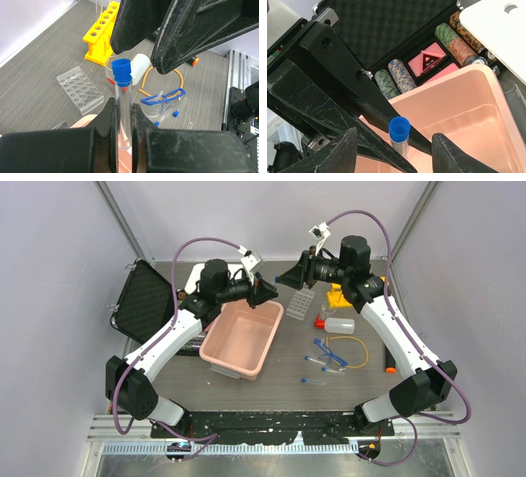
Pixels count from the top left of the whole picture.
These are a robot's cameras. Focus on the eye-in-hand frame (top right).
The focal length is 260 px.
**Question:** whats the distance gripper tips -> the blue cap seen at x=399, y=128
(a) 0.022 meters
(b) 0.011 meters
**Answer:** b

